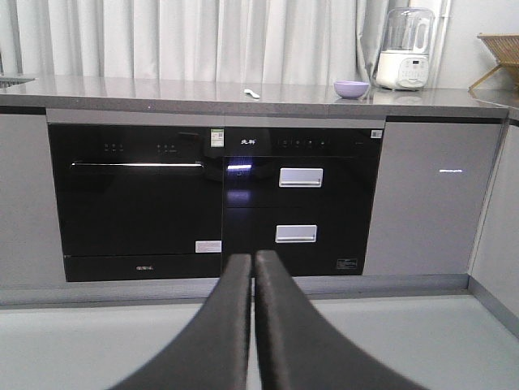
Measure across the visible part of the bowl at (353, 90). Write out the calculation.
True span ≈ 12.4 cm
Edges: (334, 90), (368, 90)
Span in pixels = 368 - 334 = 34 px
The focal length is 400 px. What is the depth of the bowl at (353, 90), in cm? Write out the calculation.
Distance = focal length · true span / span in pixels = 400 · 12.4 / 34 = 145.9 cm
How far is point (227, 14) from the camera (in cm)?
187.7
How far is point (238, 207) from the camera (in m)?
1.529
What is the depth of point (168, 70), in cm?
193.5
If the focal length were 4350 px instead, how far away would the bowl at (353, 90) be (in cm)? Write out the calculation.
Distance = focal length · true span / span in pixels = 4350 · 12.4 / 34 = 1586.5 cm
